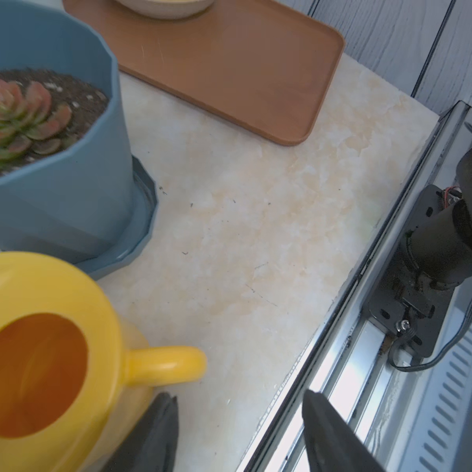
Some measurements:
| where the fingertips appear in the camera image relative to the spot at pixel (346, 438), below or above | above |
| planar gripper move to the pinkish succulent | left by 5 inches, up by 3 inches |
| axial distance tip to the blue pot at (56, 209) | 3 inches |
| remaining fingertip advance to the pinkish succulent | 4 inches |
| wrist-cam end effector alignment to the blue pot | left by 4 inches, up by 2 inches |
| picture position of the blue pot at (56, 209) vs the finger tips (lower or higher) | higher |
